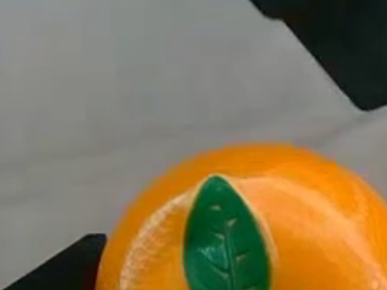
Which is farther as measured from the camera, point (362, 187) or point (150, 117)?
point (150, 117)

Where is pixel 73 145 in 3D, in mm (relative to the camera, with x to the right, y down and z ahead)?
(-65, 1, 309)

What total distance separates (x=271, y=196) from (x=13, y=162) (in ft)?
0.818

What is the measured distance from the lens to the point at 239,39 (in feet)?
1.207

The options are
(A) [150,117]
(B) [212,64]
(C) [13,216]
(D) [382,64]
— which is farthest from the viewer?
(B) [212,64]

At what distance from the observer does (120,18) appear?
37.2 cm

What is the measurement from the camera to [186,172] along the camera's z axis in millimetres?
82

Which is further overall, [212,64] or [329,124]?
[212,64]

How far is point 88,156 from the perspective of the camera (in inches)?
12.04

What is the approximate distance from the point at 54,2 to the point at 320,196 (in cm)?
33.6

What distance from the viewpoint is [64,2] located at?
14.88 inches

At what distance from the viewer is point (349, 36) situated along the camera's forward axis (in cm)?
12.9

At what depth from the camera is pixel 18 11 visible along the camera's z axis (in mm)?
370

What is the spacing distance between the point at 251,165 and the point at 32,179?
9.25 inches

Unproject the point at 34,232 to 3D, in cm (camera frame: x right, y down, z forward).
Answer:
(-7.7, 4.2, 27.7)

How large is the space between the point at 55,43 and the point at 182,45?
0.078m

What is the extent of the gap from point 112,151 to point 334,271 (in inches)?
9.71

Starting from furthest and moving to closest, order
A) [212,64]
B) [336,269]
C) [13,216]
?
[212,64] > [13,216] > [336,269]

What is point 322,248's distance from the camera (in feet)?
0.234

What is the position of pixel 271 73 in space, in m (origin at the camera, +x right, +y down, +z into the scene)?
(0.048, -0.044, 0.351)

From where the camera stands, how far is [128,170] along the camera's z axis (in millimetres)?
302

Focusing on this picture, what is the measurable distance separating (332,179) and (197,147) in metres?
0.235
